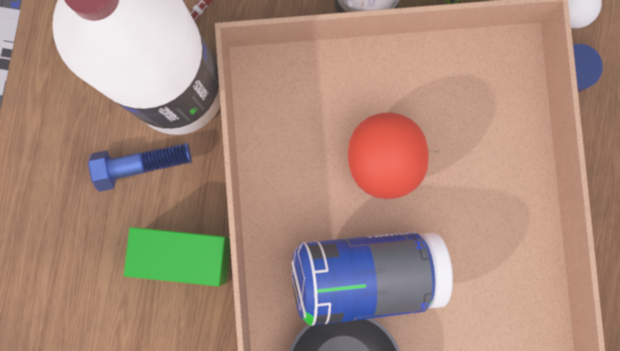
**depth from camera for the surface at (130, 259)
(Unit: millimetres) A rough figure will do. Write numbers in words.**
seven hundred twenty millimetres

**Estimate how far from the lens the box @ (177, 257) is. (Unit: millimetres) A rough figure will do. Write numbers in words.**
seven hundred twenty millimetres

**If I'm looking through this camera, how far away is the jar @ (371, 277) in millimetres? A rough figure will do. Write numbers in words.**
six hundred eighty-eight millimetres

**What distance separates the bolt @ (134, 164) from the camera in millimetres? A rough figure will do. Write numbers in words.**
seven hundred sixty-one millimetres

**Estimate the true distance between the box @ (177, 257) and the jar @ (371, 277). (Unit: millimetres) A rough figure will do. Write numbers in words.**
one hundred sixty-six millimetres

